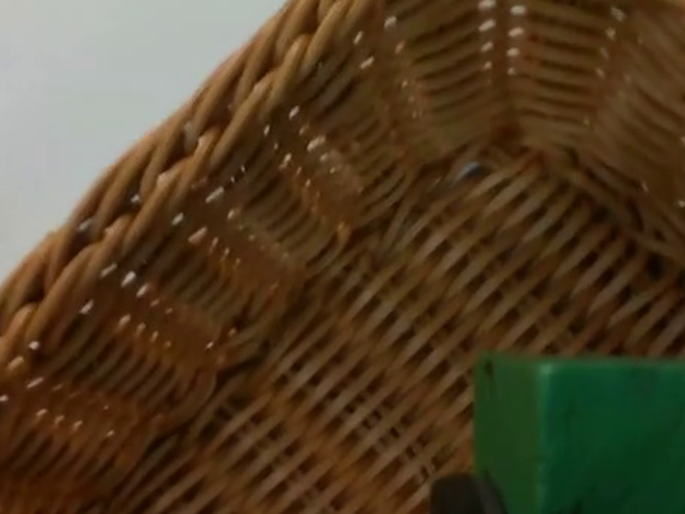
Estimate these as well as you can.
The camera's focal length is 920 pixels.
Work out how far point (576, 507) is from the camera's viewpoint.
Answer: 8.8 cm
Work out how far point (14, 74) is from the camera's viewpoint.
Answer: 25.7 cm
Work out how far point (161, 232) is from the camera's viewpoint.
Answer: 18.1 cm
